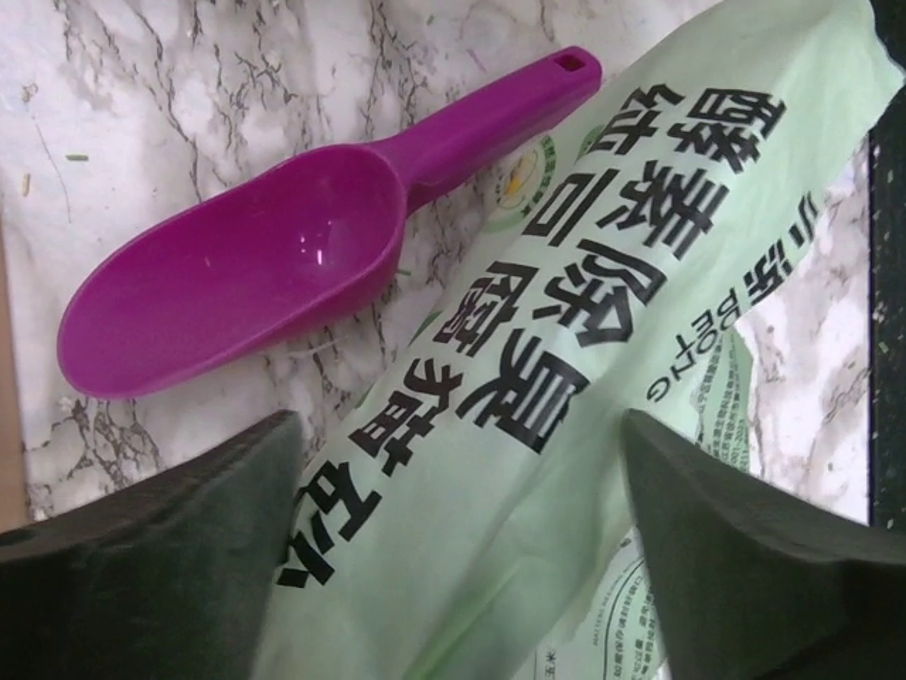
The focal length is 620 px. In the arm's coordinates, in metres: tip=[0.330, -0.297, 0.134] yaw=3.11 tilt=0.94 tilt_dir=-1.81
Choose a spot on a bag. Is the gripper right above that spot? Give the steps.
Bag: pixel (462, 524)
Where the gripper would land: (461, 424)
Error right in the picture: about -0.006 m
Error up in the picture: about -0.016 m
Picture right, in the arm's axes = (cos(yaw), sin(yaw)) = (cos(3.11), sin(3.11)) = (-1.000, 0.032)
Picture up, in the arm's axes = (-sin(yaw), cos(yaw)) = (-0.032, -1.000)
Move = error right * picture right + error up * picture up = -0.006 * (-1.000, 0.032) + (-0.016) * (-0.032, -1.000) = (0.007, 0.016) m
Target = tip + move = (0.330, -0.297) + (0.007, 0.016) = (0.337, -0.281) m
Distance to move = sqrt(0.007^2 + 0.016^2) = 0.017 m
Lined up (within 0.02 m)? 0.017 < 0.02, so yes
